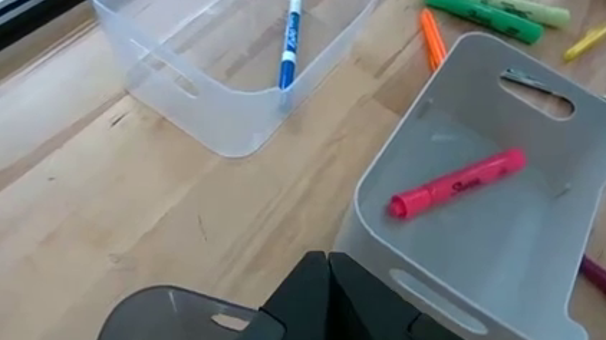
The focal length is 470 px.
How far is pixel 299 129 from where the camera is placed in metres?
0.366

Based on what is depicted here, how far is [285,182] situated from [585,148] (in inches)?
8.74

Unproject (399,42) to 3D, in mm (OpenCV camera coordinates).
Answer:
(90, -118, 442)

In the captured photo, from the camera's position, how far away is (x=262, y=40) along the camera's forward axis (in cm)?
40.7

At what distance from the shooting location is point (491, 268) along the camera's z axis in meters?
0.329

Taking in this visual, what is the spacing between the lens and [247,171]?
13.24 inches

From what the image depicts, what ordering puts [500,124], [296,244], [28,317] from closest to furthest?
[28,317]
[296,244]
[500,124]

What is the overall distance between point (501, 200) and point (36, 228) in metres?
0.331

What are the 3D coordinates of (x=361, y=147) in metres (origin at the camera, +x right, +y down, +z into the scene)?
(0.045, -0.018, 0.368)

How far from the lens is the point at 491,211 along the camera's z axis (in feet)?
1.167

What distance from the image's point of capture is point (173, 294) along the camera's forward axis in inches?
7.88

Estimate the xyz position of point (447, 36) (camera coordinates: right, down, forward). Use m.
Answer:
(0.139, -0.129, 0.461)

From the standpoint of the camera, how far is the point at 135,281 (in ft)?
0.915

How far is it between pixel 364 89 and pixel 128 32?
0.647 ft

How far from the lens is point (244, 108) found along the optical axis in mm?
285

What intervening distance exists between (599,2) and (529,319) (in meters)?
0.435

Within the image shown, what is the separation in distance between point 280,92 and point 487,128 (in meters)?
0.186

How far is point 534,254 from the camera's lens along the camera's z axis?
33.6cm

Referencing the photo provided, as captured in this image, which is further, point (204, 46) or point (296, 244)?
point (204, 46)

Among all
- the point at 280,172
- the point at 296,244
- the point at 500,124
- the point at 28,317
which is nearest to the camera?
the point at 28,317

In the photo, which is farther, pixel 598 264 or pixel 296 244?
pixel 598 264

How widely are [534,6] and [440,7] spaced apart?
0.099 m
